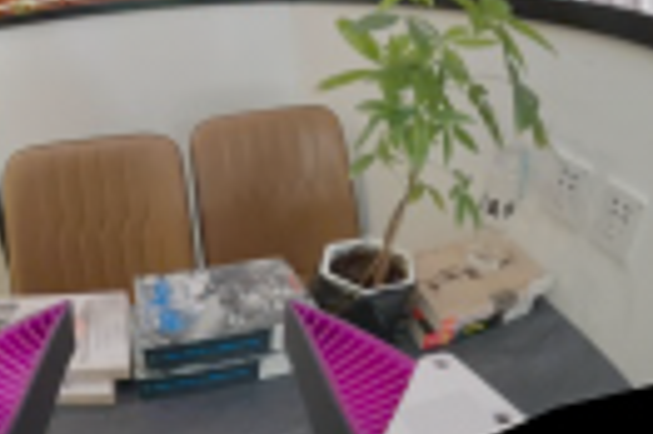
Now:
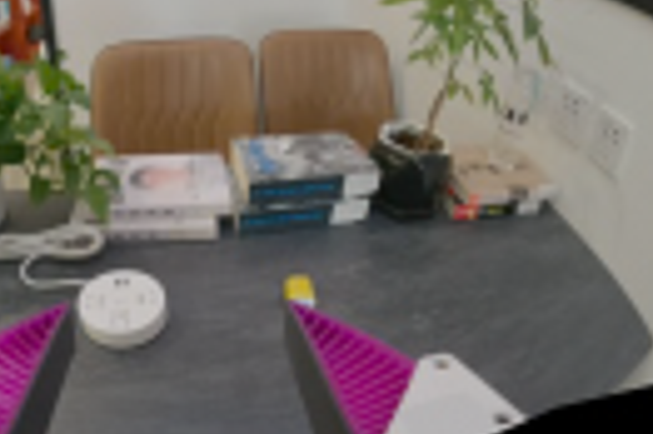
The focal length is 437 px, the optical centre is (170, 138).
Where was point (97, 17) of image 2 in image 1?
[25, 107]
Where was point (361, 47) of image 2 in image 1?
[312, 126]
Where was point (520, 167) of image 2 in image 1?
[507, 262]
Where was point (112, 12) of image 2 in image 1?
[41, 101]
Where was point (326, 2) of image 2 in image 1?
[273, 72]
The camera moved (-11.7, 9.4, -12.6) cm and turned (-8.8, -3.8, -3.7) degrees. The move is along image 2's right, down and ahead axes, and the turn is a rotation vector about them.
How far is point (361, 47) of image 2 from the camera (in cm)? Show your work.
Same point in image 1: (312, 126)
Lens distortion: too large to triangulate
Depth by eye ≈ 116.8 cm
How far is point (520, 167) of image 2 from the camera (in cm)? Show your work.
Same point in image 1: (507, 262)
Lens distortion: too large to triangulate
Depth by eye ≈ 61.1 cm
